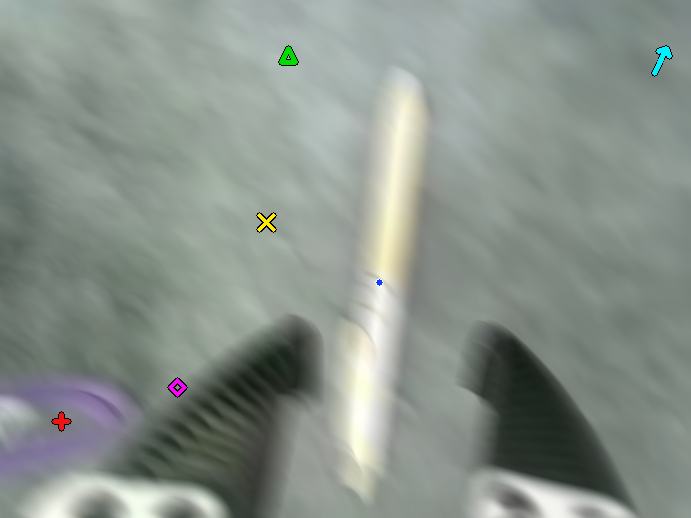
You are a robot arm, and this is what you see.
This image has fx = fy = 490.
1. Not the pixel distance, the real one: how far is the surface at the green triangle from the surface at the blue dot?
approx 87 mm
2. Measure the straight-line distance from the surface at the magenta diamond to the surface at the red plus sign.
Close to 44 mm.
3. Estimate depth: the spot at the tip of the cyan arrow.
Maybe 174 mm.
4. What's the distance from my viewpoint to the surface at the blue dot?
The camera is 168 mm from the surface at the blue dot.
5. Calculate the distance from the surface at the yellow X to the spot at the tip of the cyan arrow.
I'd say 157 mm.
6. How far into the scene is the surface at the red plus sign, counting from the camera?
The depth is 178 mm.
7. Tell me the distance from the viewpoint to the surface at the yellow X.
Roughly 176 mm.
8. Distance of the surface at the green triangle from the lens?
Roughly 173 mm.
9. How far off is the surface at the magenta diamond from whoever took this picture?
178 mm from the camera.
